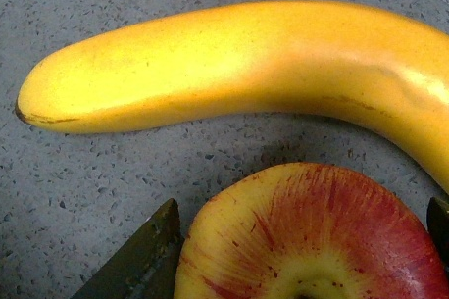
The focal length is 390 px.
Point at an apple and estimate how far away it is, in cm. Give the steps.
Position in the image: (315, 265)
Opposite edges: (179, 257), (439, 257)
Span in the image = 439 − 179 = 260 px
Actual span ≈ 5.4 cm
Depth = focal length × actual span / span in the image = 390 × 5.4 / 260 = 8.1 cm
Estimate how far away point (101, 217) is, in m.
0.150
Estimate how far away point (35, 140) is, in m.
0.163
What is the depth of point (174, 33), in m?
0.131
